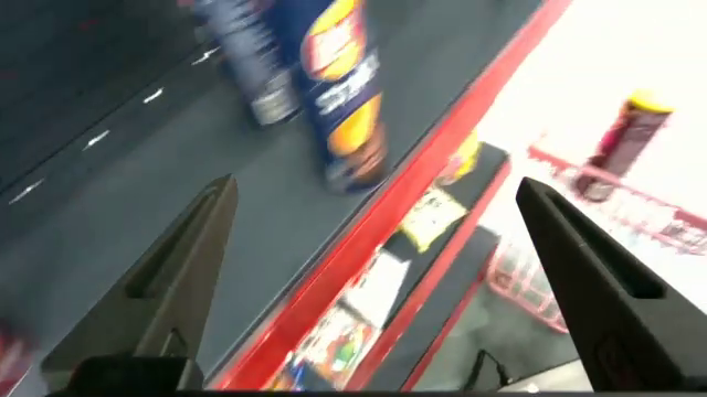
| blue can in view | yes |
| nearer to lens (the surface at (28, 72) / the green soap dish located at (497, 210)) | not in frame |
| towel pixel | not found |
